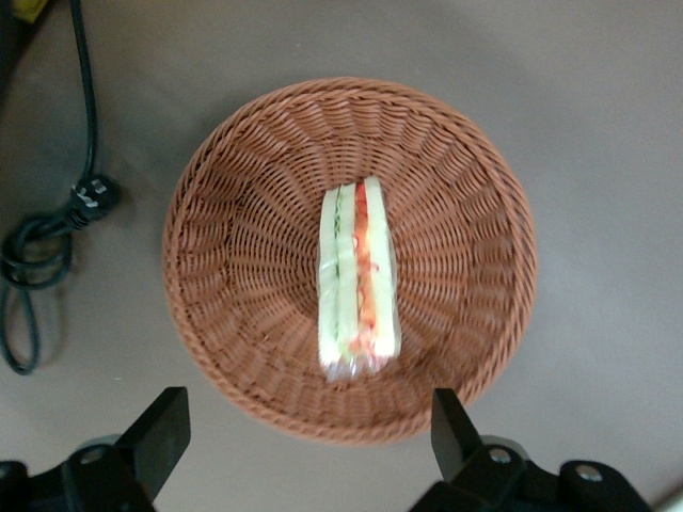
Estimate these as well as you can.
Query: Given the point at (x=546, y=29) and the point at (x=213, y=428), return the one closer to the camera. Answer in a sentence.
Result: In the comparison between the point at (x=546, y=29) and the point at (x=213, y=428), the closer to the camera is the point at (x=546, y=29).
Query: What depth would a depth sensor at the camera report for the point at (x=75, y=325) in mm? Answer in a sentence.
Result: Along the camera's viewing axis, the point at (x=75, y=325) is 408 mm out.
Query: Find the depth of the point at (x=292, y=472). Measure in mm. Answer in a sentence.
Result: Judging by eye, the point at (x=292, y=472) is 418 mm from the camera.
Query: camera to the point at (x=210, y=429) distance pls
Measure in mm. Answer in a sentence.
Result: In this image, the depth of the point at (x=210, y=429) is roughly 417 mm.
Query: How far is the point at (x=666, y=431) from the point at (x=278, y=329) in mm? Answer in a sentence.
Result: The distance from the point at (x=666, y=431) to the point at (x=278, y=329) is 369 mm.
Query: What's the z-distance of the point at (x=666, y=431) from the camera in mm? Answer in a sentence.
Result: The depth of the point at (x=666, y=431) is 379 mm.
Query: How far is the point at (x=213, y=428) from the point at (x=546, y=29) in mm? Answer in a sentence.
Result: Between the point at (x=213, y=428) and the point at (x=546, y=29), the distance is 468 mm.
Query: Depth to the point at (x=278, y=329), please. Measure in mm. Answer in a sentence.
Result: The point at (x=278, y=329) has a depth from the camera of 377 mm.
